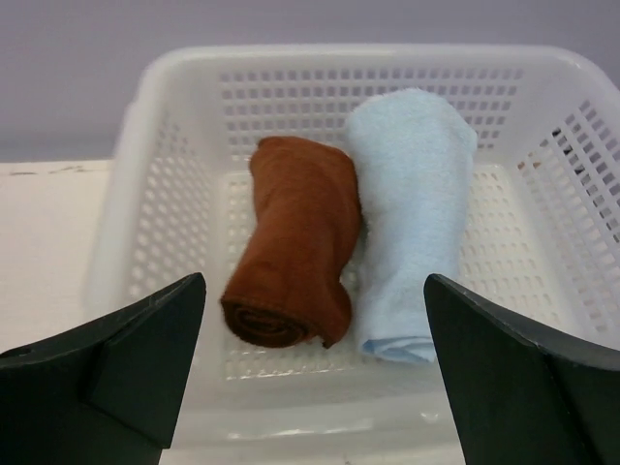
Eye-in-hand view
What's the horizontal offset of the towel @ column 412, row 145 from the tool tip in this view? I need it in inches. Just the number. Use signs: + is right. +2.6
What depth would a depth sensor at the camera report for the towel @ column 412, row 145? I need it in inches. Just the number. 10.4
Where does the basket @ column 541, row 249 sit laterally compared with the fingertips? I need it in inches. Just the number. Use signs: + is right. +7.5
